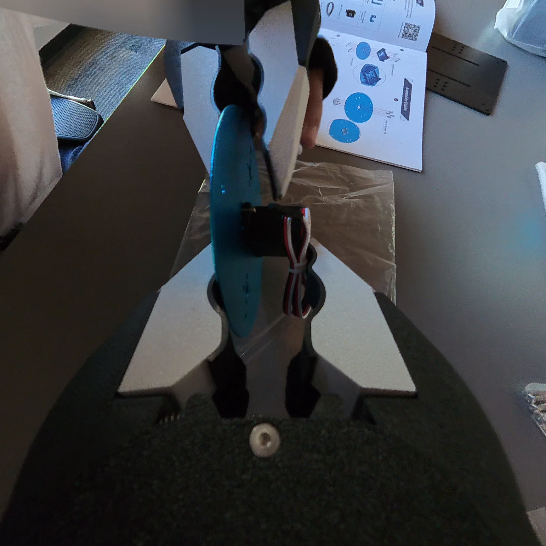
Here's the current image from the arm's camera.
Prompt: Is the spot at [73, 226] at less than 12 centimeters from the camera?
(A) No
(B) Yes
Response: A

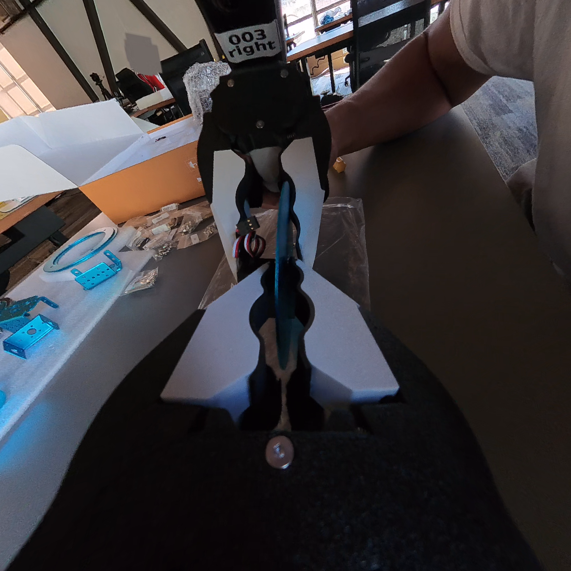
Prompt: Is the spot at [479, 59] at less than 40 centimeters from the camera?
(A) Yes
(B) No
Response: A

